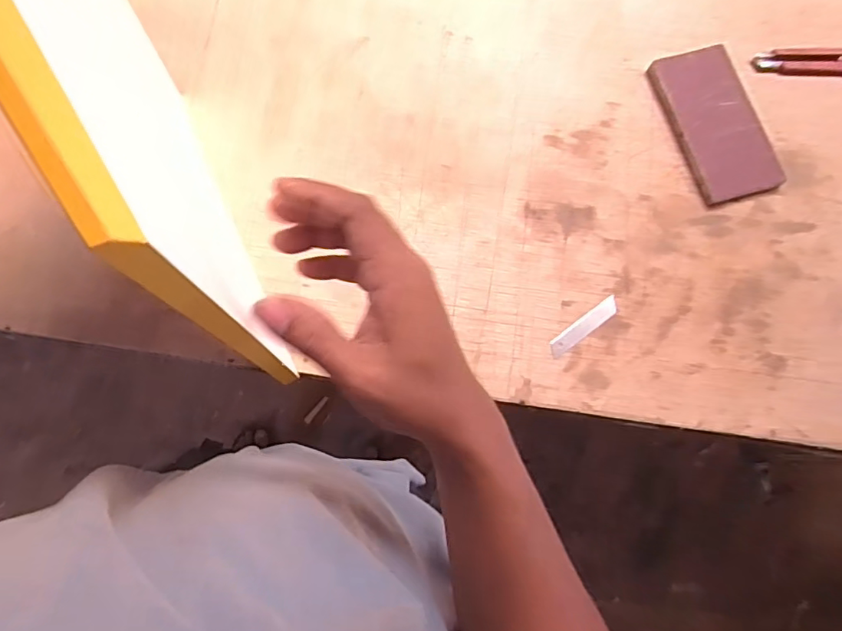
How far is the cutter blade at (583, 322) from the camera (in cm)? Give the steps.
Edge pixels: (551, 353), (616, 302)
Physical span: about 9.1 cm
Apparent span = sqrt((616 - 551)^2 + (353 - 302)^2) = 83 px
Focal length: about 540 px
Depth = focal length * physical span / apparent span = 540 * 9.1 / 83 = 59.2 cm
